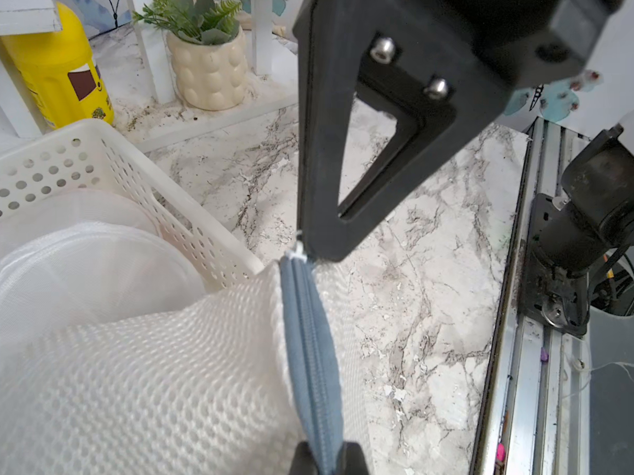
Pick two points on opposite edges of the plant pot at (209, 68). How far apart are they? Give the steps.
Real size ≈ 9.3 cm
Edges: (174, 72), (246, 69)
Size in the image = √((246 − 174)² + (72 − 69)²) = 72 px
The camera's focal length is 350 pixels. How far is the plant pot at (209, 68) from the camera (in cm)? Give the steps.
Depth = focal length × real size / size in the image = 350 × 9.3 / 72 = 45.2 cm
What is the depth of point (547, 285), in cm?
40.0
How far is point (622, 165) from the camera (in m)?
0.320
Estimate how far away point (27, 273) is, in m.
0.257
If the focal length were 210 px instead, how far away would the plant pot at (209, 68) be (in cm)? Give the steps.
Depth = focal length × real size / size in the image = 210 × 9.3 / 72 = 27.1 cm
